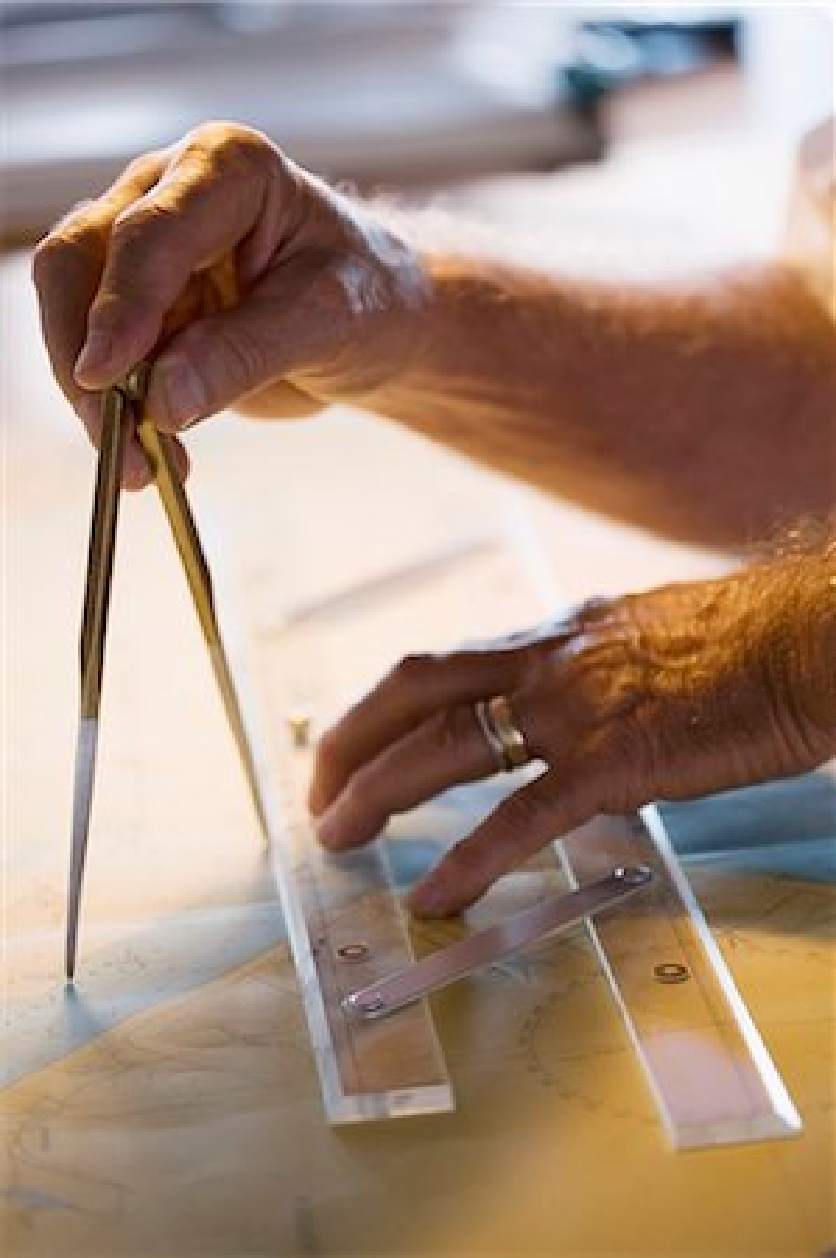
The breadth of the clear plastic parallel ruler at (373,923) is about 10.2 cm.
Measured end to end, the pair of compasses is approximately 15.7 cm.
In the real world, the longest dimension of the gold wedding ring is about 2.0 cm.
